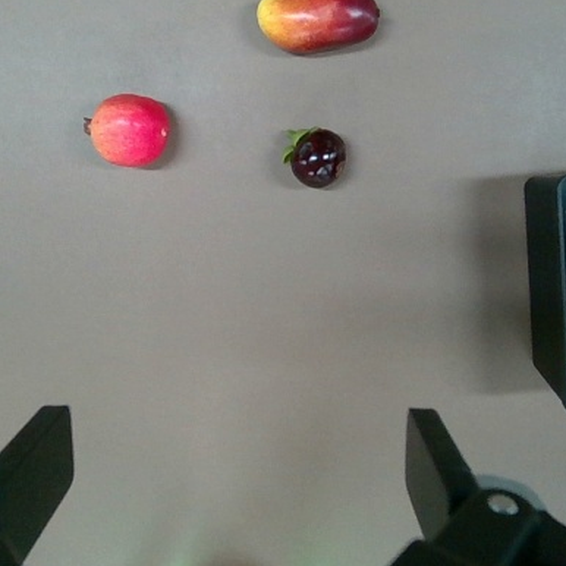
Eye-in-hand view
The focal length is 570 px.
> To slide the box at [556, 292] toward the centre of the photo, which side of it should you push on, left or right?
right
> Moving sideways at a steady speed, the box at [556, 292] would exit the picture quickest by heading which way, right or left?
right
